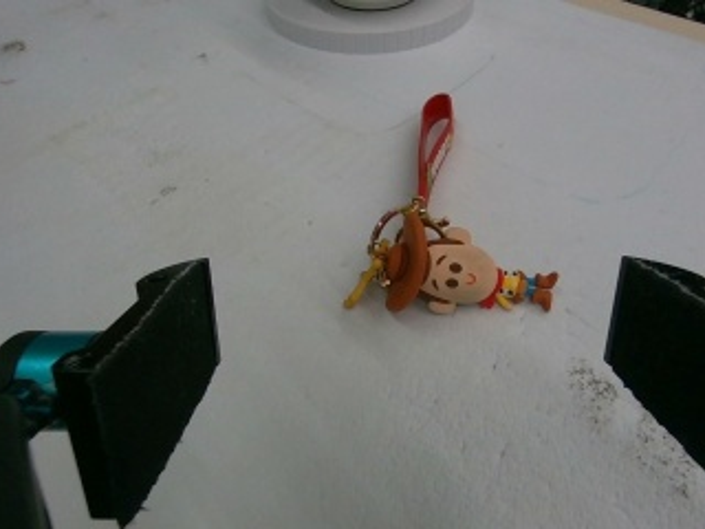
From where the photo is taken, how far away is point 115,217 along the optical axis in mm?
245

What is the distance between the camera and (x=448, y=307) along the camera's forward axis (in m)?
0.194

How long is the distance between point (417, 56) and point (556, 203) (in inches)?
6.41

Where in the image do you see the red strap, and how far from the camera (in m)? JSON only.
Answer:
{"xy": [432, 133], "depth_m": 0.267}

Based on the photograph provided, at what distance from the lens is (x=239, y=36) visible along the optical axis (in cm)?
36.4

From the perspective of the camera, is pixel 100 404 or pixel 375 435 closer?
pixel 100 404

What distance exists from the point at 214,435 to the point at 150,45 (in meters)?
0.316

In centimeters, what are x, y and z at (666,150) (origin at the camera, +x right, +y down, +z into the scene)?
(17.4, -6.3, 26.0)

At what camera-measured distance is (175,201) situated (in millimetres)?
250

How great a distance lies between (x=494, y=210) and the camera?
23.7 centimetres

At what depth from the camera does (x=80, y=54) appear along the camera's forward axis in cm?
36.2

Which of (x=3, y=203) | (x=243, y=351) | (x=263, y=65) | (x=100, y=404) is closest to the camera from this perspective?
(x=100, y=404)

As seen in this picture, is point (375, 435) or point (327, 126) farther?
point (327, 126)

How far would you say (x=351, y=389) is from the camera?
178 mm

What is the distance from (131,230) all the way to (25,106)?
0.525ft

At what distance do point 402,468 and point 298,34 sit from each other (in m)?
0.307

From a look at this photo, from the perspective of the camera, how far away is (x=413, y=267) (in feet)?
0.603

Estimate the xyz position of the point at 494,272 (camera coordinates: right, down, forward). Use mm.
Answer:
(57, 3, 191)
